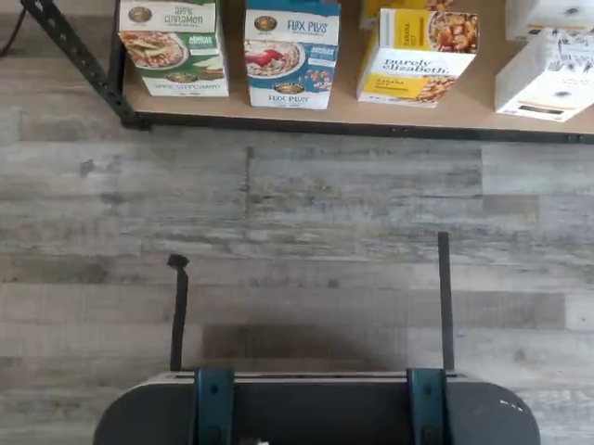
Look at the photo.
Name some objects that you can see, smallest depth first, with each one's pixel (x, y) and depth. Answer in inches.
1. blue cereal box: [291, 46]; 29.0 in
2. green oatmeal box: [175, 47]; 29.5 in
3. yellow and white granola box: [412, 57]; 29.9 in
4. white box: [551, 78]; 31.4 in

